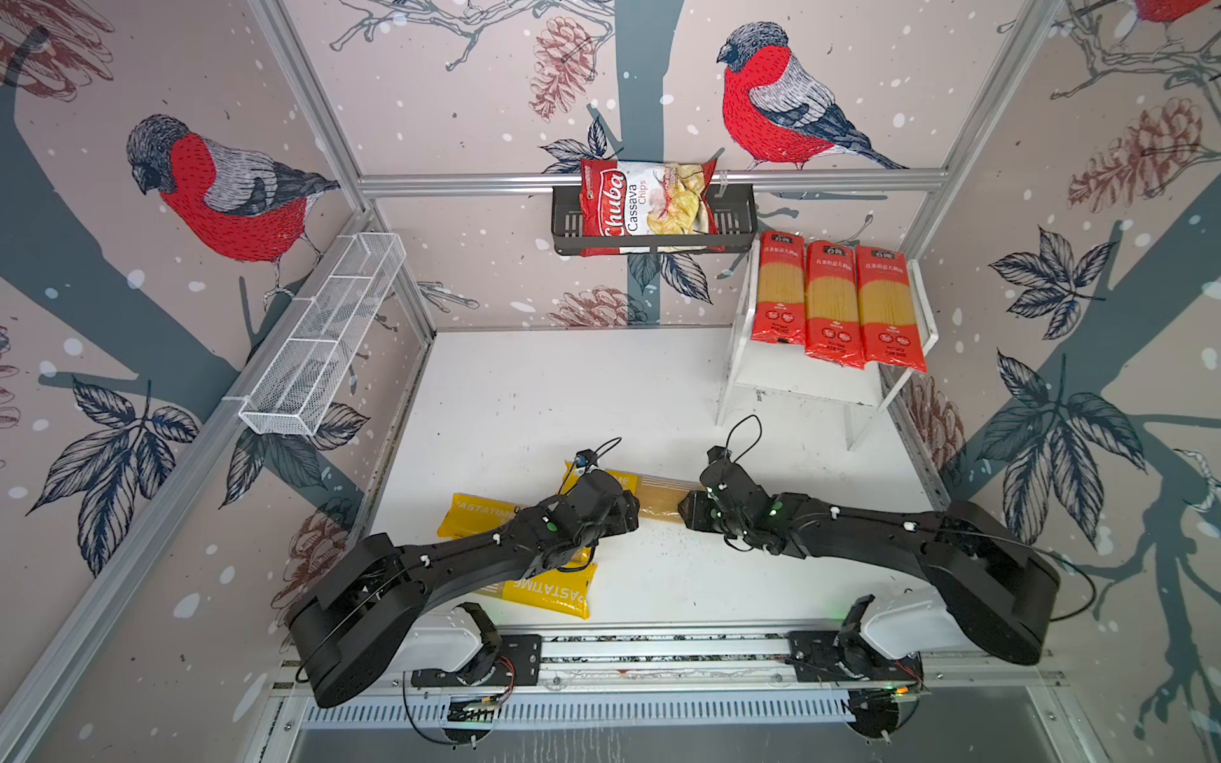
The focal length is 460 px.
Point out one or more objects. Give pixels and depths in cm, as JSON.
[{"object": "white wire mesh basket", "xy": [287, 397], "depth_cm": 70.7}, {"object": "red cassava chips bag", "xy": [616, 197], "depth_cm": 88.5}, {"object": "white two-tier shelf", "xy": [865, 391], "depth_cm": 90.1}, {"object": "aluminium base rail", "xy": [703, 660], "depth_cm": 75.6}]
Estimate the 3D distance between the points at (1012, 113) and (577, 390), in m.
0.995
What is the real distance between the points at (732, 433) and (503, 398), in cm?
62.0
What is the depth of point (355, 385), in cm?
97.3
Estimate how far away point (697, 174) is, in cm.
87.7
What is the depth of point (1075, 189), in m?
0.681
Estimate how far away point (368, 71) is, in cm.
80.0
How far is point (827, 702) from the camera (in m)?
0.713
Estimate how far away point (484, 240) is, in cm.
108.0
